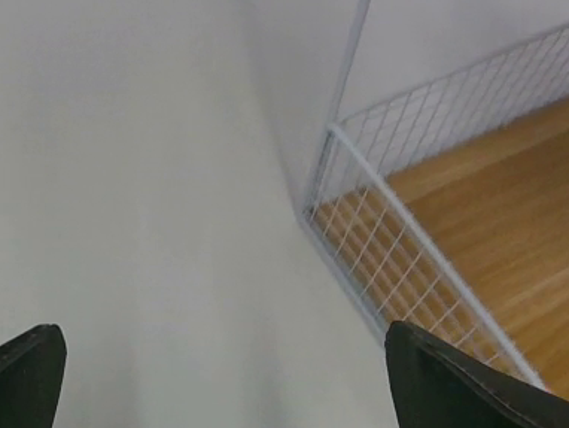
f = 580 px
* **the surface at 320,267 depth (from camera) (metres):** 0.329
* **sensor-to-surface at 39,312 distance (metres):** 0.288
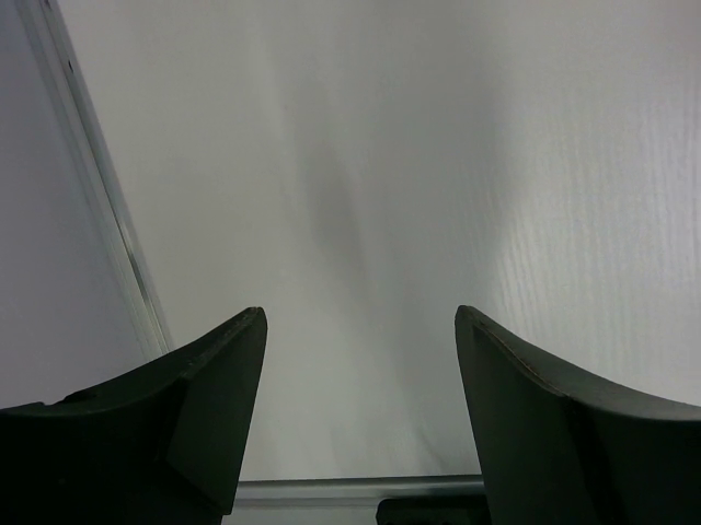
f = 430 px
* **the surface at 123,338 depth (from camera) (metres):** 0.354
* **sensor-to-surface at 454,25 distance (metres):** 0.222
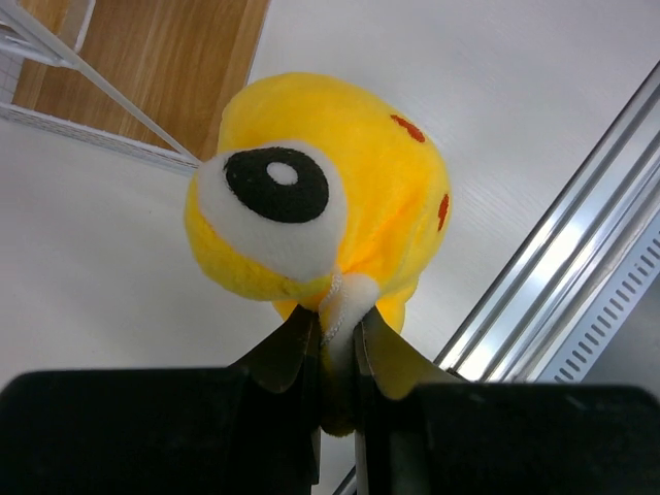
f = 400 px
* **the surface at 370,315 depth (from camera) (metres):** 0.113
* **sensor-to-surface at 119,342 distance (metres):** 0.369
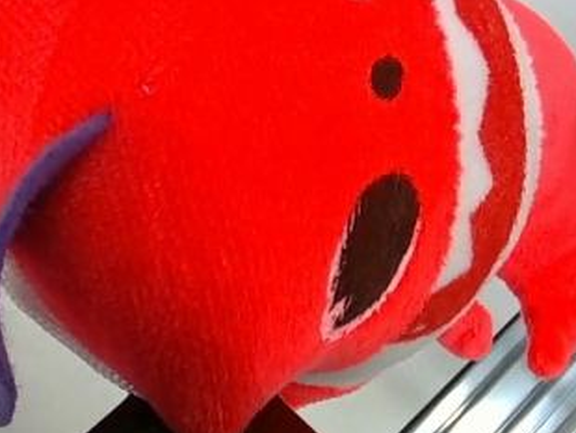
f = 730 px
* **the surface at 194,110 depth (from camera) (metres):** 0.086
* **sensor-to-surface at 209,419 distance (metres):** 0.090
